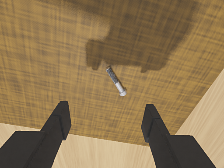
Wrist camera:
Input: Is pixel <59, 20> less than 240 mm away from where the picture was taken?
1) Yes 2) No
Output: 1
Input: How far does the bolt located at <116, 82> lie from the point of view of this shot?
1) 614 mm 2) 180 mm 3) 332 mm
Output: 2
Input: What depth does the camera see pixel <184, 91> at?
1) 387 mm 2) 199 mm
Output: 2
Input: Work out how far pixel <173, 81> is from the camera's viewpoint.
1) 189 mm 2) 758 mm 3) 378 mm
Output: 1
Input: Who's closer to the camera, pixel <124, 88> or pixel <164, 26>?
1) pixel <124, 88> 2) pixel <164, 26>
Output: 2
